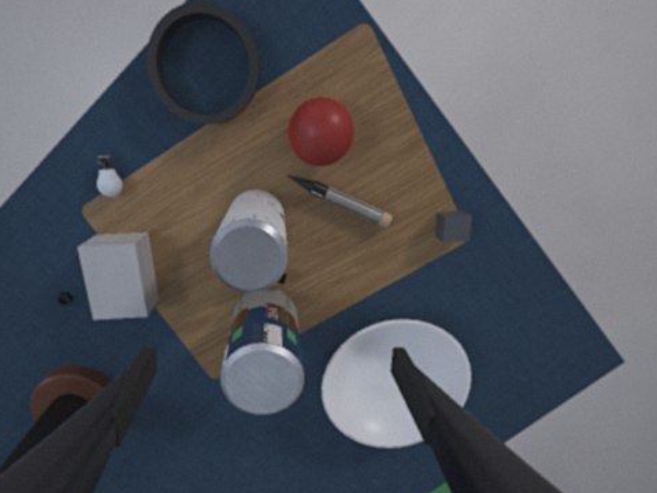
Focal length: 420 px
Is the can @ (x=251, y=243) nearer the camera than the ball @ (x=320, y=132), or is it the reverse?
the can
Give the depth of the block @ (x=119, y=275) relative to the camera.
approximately 366 millimeters
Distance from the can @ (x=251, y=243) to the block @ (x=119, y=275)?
approximately 165 millimeters
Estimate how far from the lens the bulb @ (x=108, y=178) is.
approximately 364 millimeters
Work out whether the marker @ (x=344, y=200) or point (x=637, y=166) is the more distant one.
point (x=637, y=166)
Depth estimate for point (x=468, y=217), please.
approximately 412 millimeters
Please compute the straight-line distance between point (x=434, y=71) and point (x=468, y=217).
approximately 1025 millimeters
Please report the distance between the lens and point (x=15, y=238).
approximately 385 millimeters
